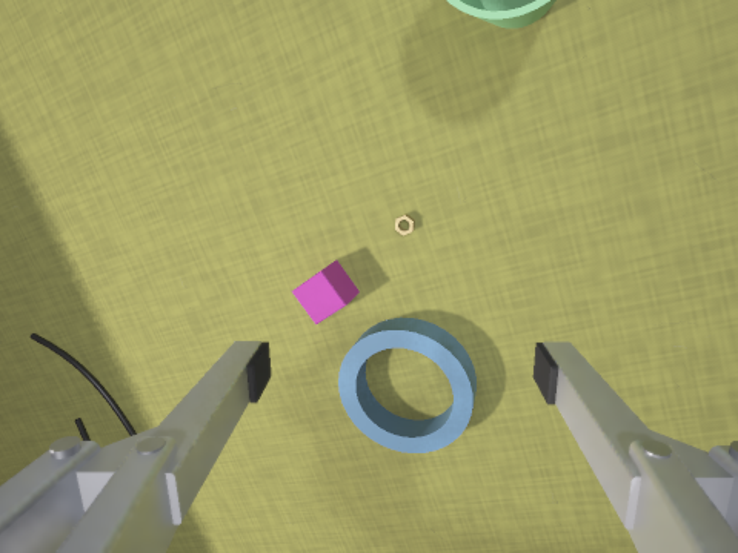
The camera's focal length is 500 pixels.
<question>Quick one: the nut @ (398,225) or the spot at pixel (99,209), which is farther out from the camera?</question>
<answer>The spot at pixel (99,209).</answer>
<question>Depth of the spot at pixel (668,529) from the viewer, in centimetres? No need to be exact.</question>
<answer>Around 7 centimetres.</answer>
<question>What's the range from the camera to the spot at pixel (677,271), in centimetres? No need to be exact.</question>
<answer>Around 31 centimetres.</answer>
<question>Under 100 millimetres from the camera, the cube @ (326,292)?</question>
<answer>No.</answer>
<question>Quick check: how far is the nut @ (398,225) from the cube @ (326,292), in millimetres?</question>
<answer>Around 71 millimetres.</answer>
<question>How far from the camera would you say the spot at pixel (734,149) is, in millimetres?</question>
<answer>Around 282 millimetres.</answer>
